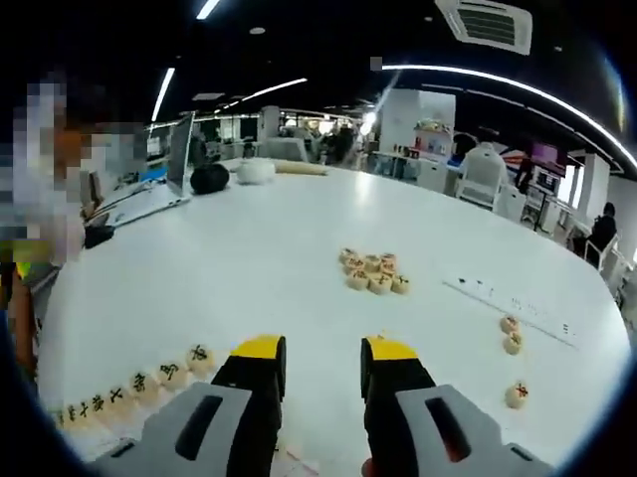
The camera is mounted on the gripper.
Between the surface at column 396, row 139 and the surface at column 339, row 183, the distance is 410.6 cm.
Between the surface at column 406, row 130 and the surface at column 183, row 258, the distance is 468.9 cm.
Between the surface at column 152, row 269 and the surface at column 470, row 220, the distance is 74.2 cm.
